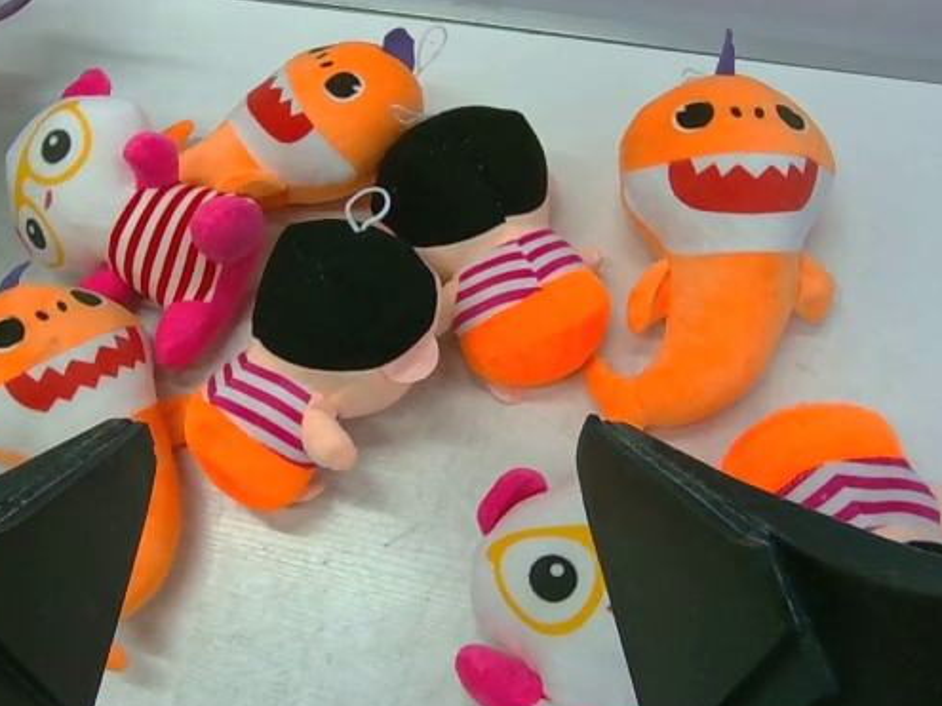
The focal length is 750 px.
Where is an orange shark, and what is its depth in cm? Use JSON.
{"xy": [726, 162], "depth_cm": 40.2}
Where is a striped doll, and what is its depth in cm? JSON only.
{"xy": [465, 176], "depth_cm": 42.6}
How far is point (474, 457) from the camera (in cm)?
44.2
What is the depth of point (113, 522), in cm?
13.0
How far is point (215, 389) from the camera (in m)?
0.408
